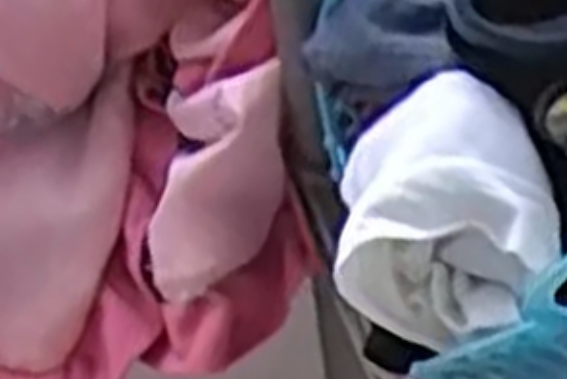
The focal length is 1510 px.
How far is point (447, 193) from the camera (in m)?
0.484
